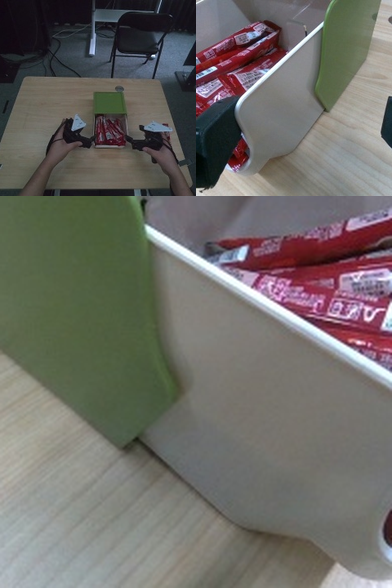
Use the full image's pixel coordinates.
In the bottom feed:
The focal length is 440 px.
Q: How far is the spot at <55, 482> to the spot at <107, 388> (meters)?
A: ~0.055 meters
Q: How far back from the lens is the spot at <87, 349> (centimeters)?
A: ~15.0 centimeters
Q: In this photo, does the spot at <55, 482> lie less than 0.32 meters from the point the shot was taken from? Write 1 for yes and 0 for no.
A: 1
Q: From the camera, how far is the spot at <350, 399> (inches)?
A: ~3.2 inches
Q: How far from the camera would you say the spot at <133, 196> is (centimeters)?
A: ~9.2 centimeters
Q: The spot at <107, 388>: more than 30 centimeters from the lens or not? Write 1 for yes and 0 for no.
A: 0
